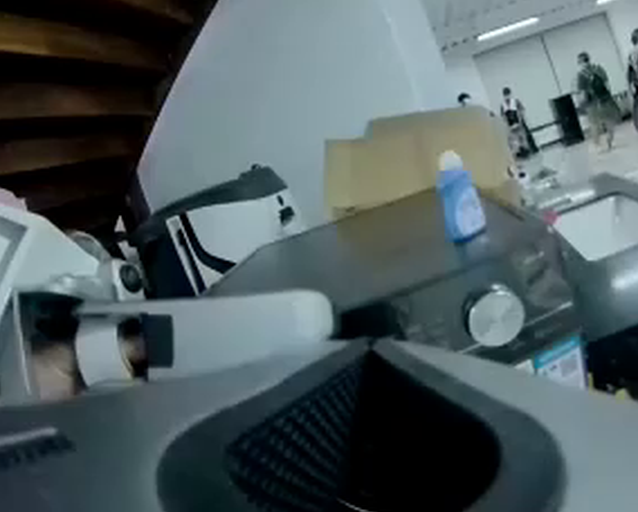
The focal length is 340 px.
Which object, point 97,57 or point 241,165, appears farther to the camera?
point 241,165

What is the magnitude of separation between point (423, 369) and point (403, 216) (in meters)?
0.590

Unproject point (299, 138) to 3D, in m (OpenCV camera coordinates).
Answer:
(-0.100, -0.543, 1.522)

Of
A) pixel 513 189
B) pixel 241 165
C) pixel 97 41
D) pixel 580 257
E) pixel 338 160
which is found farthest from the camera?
pixel 241 165

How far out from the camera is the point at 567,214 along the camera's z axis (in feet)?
3.268

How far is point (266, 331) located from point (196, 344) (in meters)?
0.026

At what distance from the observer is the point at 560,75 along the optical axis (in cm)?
344.5

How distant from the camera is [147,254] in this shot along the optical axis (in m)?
1.410

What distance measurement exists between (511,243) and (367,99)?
1.252 m

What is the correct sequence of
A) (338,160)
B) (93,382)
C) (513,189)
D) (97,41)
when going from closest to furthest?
(93,382) → (513,189) → (338,160) → (97,41)

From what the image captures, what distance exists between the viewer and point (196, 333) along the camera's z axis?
12.6 cm

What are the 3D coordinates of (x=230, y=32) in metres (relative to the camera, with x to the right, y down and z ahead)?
(-0.475, -1.056, 1.420)

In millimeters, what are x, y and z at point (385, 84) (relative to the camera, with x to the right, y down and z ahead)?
(281, -756, 1346)

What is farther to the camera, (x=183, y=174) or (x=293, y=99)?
(x=183, y=174)

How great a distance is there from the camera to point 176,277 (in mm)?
1376

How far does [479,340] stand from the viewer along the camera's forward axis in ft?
1.124

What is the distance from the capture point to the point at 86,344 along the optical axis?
12.3 cm

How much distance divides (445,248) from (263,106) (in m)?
1.370

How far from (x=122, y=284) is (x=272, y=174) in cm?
137.4

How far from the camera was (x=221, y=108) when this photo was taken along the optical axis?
5.172 ft

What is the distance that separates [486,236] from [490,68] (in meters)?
4.640

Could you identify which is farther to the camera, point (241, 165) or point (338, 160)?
point (241, 165)

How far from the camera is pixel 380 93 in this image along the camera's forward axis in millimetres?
1365
